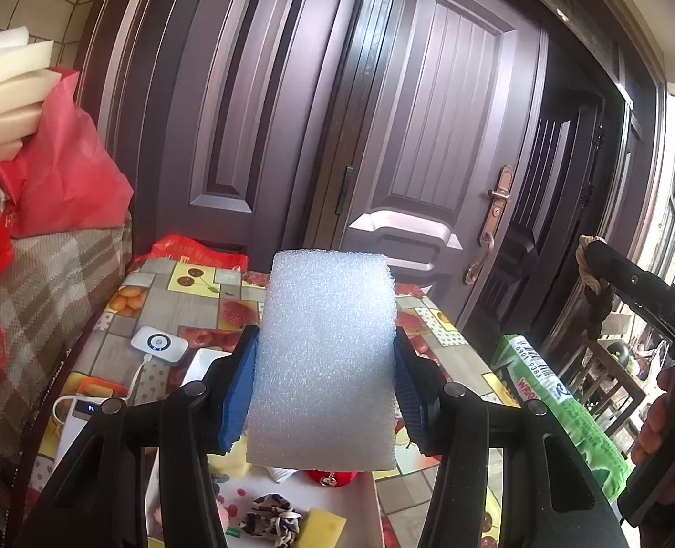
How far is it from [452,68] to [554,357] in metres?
1.83

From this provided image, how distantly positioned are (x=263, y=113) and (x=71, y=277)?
2.259 feet

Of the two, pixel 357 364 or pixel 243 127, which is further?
pixel 243 127

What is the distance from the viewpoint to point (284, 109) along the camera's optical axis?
0.78m

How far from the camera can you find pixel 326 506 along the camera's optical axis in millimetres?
277

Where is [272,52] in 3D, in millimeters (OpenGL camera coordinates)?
(-188, 667, -684)

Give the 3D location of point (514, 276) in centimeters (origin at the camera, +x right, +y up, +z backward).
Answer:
(123.4, -2.7, -177.8)

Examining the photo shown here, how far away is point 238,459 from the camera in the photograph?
0.28 meters

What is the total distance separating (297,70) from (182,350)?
2.648 feet

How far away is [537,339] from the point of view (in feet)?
5.39

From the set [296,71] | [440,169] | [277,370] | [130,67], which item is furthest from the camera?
[440,169]

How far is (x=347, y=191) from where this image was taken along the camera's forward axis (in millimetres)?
818

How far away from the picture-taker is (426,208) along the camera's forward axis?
1045 millimetres

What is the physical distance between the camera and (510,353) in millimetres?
781

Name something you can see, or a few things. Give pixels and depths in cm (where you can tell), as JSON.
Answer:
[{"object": "black-and-white scrunchie", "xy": [271, 521]}, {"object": "yellow sponge", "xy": [322, 531]}, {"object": "white foam block", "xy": [327, 358], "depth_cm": 10.3}, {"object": "table", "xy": [431, 324], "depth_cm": 72.9}, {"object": "white tray", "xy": [365, 539]}, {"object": "power bank", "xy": [83, 411]}]

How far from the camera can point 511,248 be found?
1.79 metres

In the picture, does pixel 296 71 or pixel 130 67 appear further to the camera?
pixel 296 71

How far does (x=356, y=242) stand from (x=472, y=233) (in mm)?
515
